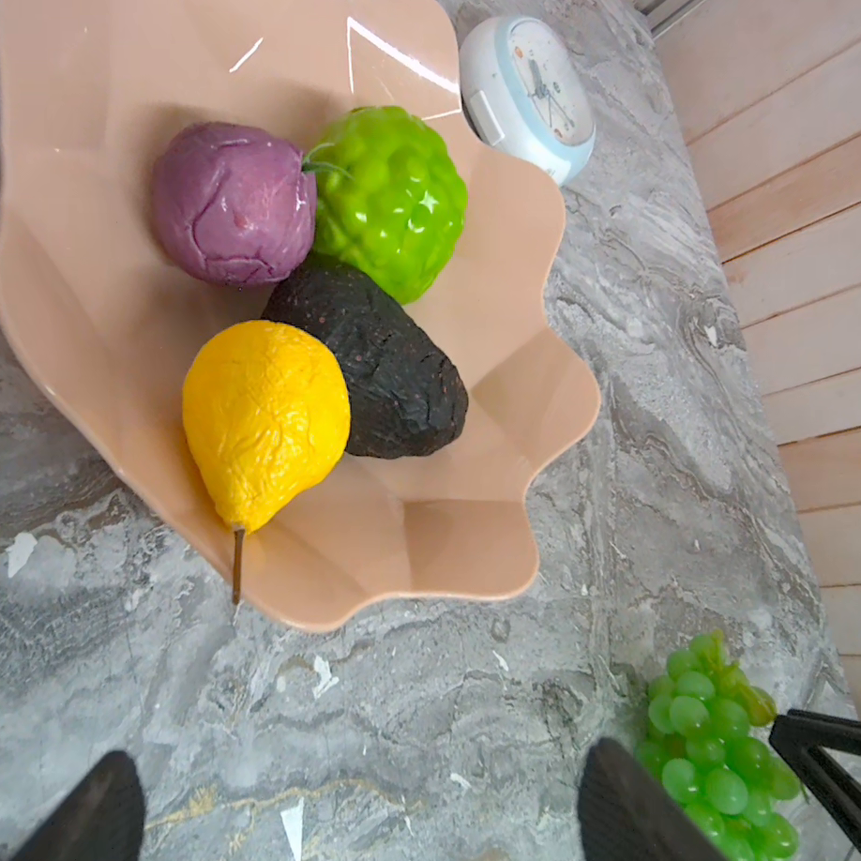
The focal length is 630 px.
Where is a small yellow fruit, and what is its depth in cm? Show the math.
Location: (268, 418)
Edge pixels: (230, 327), (300, 492)
Apparent span = √((300 - 230)² + (492 - 327)²) = 179 px
Physical span ≈ 5.0 cm
Depth = focal length · physical span / apparent span = 630 · 5.0 / 179 = 17.6 cm
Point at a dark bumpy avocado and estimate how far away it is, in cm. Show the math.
Location: (406, 391)
Edge pixels: (307, 259), (428, 453)
Apparent span = √((428 - 307)² + (453 - 259)²) = 229 px
Physical span ≈ 8.3 cm
Depth = focal length · physical span / apparent span = 630 · 8.3 / 229 = 22.8 cm
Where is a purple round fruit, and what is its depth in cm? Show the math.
Location: (231, 184)
Edge pixels: (152, 205), (315, 205)
Apparent span = 315 - 152 = 163 px
Physical span ≈ 5.4 cm
Depth = focal length · physical span / apparent span = 630 · 5.4 / 163 = 20.9 cm
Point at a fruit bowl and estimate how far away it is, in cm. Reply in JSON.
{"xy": [162, 43], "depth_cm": 22.4}
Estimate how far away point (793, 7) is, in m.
0.596
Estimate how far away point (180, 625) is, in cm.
22.0
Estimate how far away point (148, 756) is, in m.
0.204
